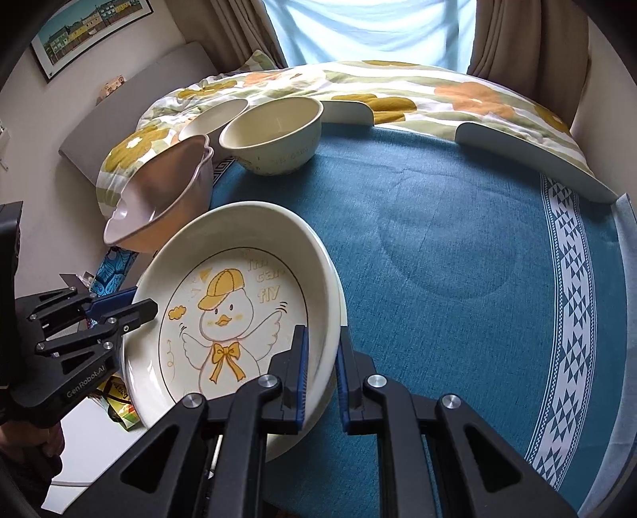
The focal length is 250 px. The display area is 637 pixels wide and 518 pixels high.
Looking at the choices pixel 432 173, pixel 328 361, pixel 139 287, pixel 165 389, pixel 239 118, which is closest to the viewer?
pixel 328 361

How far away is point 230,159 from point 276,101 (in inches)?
4.08

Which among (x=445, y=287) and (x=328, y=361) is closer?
(x=328, y=361)

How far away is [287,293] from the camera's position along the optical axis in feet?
0.51

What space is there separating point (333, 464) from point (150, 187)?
1.180 feet

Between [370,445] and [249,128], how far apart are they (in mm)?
333

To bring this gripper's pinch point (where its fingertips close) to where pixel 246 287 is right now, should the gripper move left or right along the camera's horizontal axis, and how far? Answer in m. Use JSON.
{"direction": "left", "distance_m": 0.053}

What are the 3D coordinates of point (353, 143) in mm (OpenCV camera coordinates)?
(41, -152, 261)

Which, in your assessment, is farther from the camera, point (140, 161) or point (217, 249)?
point (140, 161)

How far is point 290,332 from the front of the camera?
14.4 centimetres

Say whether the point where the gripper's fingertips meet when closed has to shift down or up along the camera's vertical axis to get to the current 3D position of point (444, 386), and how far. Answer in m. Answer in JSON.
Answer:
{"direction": "down", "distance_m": 0.039}

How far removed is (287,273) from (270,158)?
13.3 centimetres

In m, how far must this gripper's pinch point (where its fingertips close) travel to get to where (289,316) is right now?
0.03

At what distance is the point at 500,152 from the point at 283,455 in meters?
0.36

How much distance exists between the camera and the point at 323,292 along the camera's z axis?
0.13m

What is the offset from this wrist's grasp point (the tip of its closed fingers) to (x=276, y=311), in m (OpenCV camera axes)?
(-0.028, -0.010, 0.024)

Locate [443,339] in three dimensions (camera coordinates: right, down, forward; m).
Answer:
(0.085, 0.047, 0.146)

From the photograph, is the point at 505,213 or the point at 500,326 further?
the point at 505,213

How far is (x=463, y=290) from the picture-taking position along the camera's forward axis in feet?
0.52

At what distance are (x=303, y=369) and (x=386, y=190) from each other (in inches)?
7.21

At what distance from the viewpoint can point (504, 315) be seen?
14.1 cm

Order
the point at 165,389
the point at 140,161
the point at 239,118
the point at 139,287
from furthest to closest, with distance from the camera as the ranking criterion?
1. the point at 140,161
2. the point at 239,118
3. the point at 139,287
4. the point at 165,389

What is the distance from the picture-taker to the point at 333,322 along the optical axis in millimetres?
109

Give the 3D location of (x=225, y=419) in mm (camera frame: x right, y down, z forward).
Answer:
(-30, 47, 63)

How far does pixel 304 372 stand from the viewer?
0.09 metres

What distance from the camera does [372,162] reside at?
237mm

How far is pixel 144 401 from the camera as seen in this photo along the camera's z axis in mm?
115
